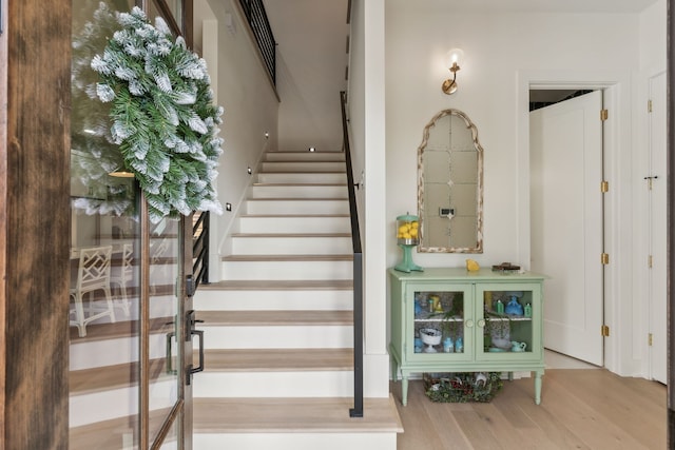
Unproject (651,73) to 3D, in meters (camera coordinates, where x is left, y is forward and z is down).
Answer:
(-2.69, 2.92, -1.30)

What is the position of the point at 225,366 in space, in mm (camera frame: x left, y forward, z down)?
(688, 2090, 865)

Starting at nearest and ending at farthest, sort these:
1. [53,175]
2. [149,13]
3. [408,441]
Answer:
[53,175]
[149,13]
[408,441]

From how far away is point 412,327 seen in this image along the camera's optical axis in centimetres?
252

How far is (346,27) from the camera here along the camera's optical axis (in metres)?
5.93

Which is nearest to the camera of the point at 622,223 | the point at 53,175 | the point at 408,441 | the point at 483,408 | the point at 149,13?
the point at 53,175

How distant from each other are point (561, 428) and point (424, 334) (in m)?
1.03

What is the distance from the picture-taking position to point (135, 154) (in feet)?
2.54

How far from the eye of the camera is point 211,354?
2248 mm

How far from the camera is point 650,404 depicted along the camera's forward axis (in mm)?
2531

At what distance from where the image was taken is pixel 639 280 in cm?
296

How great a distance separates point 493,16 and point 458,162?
52.8 inches

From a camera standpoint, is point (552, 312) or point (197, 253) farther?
point (552, 312)

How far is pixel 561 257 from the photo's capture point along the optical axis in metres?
3.33

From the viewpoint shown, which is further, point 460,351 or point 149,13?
point 460,351

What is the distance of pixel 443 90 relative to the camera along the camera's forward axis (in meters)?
3.02

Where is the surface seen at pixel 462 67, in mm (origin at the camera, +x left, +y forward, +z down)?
(-1112, 3037, -1399)

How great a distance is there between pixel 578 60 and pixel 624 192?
4.08ft

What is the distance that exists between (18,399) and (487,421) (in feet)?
8.66

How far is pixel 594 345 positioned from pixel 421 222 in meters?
1.96

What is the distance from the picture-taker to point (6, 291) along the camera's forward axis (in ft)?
1.41

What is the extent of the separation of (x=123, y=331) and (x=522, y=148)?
128 inches

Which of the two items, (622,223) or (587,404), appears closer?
(587,404)
